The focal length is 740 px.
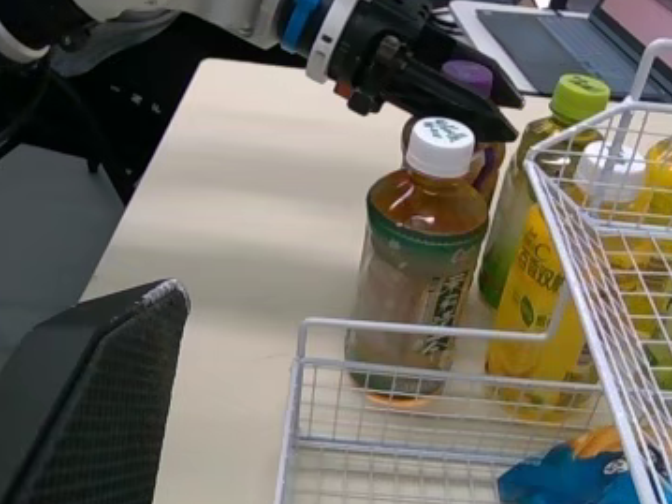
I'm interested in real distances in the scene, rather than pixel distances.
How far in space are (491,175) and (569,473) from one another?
6.72 inches

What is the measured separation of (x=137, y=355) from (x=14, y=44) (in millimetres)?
352

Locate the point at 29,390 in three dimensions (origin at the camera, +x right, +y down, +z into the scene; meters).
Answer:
(-0.028, 0.013, 0.069)

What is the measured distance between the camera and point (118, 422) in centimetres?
7.9

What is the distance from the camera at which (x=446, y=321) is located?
0.37 metres

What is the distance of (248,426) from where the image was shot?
0.38 m

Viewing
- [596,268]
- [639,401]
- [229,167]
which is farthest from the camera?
[229,167]

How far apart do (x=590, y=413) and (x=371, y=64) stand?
0.21 meters

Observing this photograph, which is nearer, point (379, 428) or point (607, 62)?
point (379, 428)

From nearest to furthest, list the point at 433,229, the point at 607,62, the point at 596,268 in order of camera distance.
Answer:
the point at 596,268 → the point at 433,229 → the point at 607,62

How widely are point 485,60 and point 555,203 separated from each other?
0.15 meters

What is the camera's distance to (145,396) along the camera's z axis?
8.7 cm

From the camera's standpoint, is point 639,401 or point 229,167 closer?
point 639,401

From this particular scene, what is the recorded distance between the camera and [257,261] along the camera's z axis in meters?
0.48

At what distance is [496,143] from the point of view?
0.39 m

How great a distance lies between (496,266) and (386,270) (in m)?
0.11

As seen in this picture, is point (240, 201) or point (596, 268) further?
point (240, 201)

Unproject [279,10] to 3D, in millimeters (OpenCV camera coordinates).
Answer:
(-28, -123, 371)

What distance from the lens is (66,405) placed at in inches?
2.68

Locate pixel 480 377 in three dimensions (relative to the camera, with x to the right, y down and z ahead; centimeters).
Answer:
(6.7, 5.8, 33.8)

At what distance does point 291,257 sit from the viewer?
487 millimetres

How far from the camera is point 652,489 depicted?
148 millimetres

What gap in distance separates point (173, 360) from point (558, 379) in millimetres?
292
